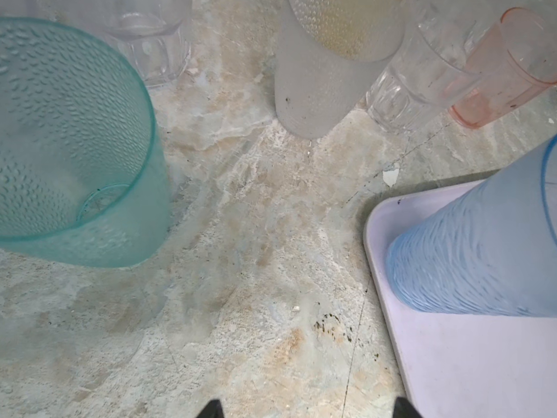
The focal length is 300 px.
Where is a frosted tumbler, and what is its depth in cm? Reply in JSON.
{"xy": [556, 240], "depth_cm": 11.8}
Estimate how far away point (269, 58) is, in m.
0.275
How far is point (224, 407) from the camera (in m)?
0.200
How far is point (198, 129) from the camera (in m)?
0.240
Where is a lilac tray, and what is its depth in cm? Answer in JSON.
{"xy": [556, 403], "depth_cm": 26.9}
